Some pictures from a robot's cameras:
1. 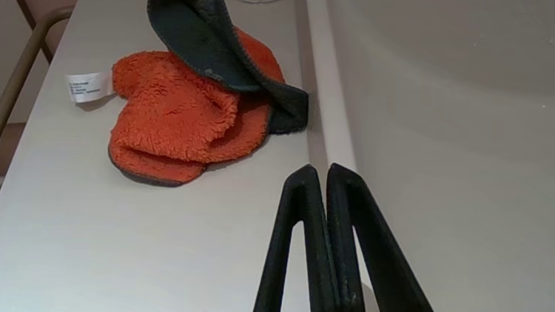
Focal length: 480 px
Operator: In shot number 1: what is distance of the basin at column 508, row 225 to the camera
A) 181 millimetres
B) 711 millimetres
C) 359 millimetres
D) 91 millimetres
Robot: C) 359 millimetres
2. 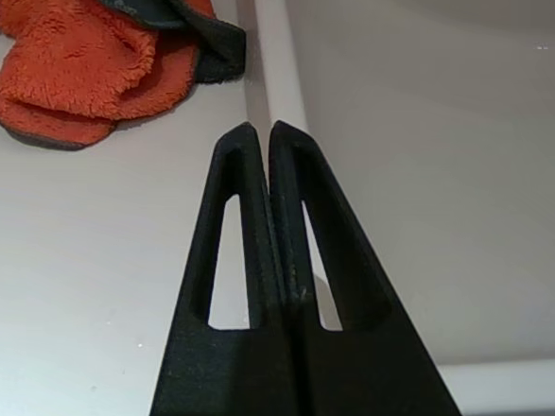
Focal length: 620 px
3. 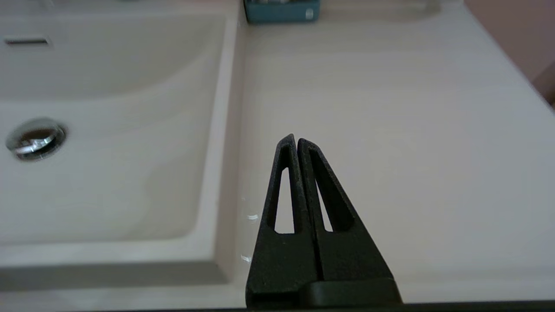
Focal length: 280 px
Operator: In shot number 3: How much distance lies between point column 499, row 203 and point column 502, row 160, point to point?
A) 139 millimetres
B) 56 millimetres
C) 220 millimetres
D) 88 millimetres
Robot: B) 56 millimetres
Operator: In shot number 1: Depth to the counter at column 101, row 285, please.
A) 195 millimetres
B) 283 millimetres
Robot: B) 283 millimetres
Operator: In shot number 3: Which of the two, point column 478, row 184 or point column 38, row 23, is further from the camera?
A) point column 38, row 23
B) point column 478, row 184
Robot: A) point column 38, row 23
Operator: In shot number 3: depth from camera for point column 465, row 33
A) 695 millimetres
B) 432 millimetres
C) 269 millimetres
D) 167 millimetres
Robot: B) 432 millimetres
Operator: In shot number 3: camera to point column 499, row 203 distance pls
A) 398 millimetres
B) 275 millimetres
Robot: B) 275 millimetres
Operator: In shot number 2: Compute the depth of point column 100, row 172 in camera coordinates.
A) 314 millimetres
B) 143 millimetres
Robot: A) 314 millimetres
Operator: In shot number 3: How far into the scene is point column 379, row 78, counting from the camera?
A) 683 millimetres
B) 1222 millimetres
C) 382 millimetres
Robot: C) 382 millimetres
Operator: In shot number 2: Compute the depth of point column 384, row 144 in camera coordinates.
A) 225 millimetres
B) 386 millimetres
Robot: B) 386 millimetres
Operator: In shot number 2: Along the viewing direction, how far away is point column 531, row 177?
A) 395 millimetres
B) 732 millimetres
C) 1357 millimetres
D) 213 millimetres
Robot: A) 395 millimetres
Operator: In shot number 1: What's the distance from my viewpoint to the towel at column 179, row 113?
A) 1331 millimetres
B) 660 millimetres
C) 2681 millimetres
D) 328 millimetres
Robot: D) 328 millimetres
